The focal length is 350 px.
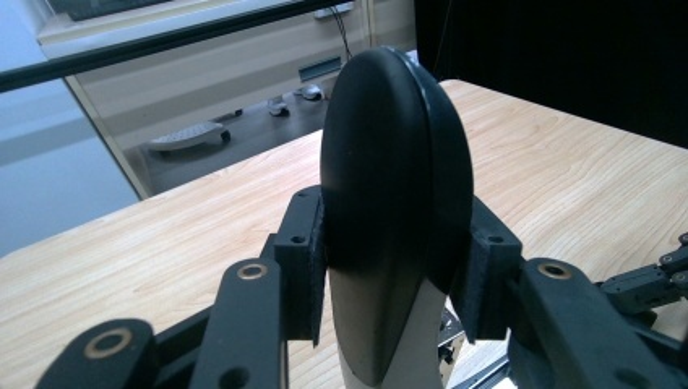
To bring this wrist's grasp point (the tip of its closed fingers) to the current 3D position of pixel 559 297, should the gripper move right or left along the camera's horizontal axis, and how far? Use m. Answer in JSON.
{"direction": "right", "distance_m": 0.028}

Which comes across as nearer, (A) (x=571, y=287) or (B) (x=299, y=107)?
(A) (x=571, y=287)

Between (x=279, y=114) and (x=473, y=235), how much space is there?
2.151 meters

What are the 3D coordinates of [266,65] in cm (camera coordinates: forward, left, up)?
(148.5, 32.8, 54.3)

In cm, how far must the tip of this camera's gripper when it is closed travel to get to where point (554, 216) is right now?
34.1

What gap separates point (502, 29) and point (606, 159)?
1126 millimetres

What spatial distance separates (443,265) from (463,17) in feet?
4.977

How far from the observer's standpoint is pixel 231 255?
40.2cm

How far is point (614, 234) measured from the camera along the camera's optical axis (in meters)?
0.348

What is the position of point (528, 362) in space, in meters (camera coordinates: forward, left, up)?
(0.065, -0.034, -0.032)

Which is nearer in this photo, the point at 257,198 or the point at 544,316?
the point at 544,316

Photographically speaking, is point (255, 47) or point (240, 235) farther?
point (255, 47)

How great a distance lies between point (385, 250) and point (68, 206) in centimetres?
157.9

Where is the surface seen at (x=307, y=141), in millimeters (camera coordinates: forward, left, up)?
(587, 62, 87)

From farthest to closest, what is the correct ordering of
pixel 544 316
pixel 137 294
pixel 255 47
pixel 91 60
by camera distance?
pixel 255 47 → pixel 91 60 → pixel 137 294 → pixel 544 316

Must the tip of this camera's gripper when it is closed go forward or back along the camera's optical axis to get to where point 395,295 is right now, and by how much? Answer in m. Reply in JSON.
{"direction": "back", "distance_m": 0.034}

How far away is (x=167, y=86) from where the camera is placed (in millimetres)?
1320

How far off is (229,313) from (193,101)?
4.973 ft

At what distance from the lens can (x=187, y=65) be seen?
1320 millimetres

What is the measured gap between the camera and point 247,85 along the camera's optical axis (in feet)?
4.890

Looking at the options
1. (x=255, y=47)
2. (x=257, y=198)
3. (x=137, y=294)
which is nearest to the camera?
(x=137, y=294)

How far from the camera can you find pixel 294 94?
2.335 metres

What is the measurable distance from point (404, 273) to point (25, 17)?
1493 millimetres

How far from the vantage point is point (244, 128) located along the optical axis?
2035 millimetres

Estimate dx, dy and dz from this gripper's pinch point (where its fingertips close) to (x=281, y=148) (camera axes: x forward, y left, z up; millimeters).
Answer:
(468, 114, 83)

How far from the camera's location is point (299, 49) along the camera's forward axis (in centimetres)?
151.3

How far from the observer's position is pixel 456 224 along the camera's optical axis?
0.250 ft
